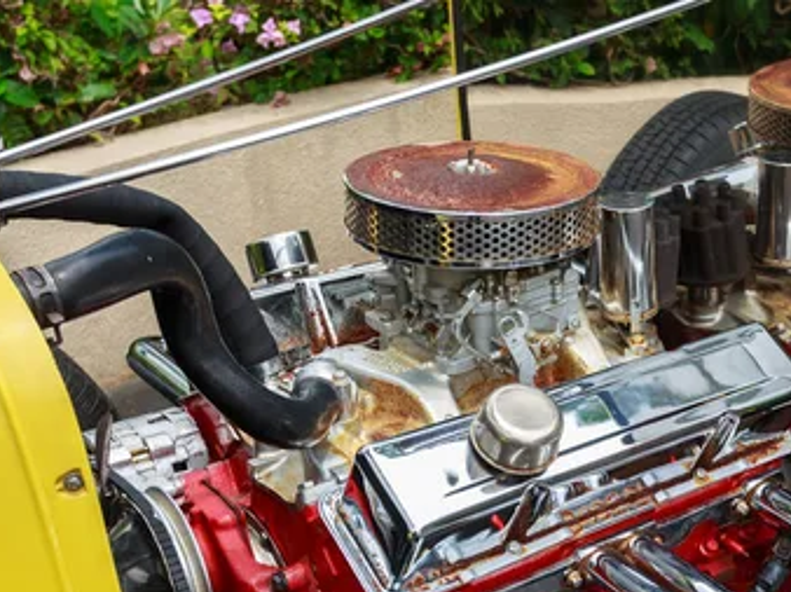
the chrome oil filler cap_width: 8cm
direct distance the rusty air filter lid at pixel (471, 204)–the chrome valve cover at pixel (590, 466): 28cm
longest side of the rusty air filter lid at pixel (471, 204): 24cm
